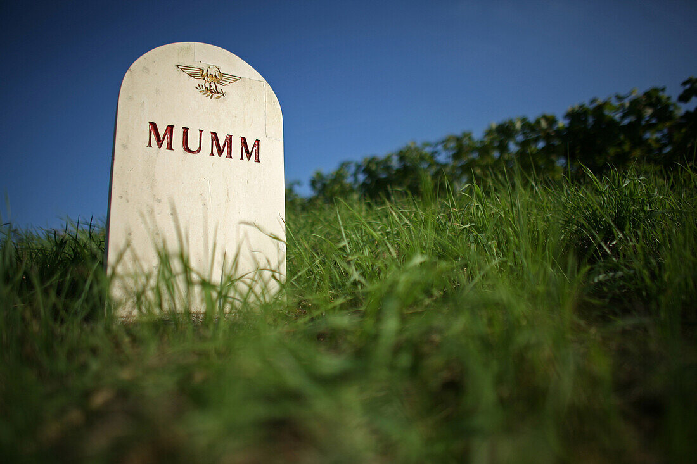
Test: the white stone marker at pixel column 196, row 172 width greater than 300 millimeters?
Yes

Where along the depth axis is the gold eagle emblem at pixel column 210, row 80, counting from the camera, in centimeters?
101.5

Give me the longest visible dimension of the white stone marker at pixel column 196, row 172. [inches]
23.9

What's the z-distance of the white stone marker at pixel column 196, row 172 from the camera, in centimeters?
97.4

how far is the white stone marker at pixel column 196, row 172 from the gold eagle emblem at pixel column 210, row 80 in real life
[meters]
0.231

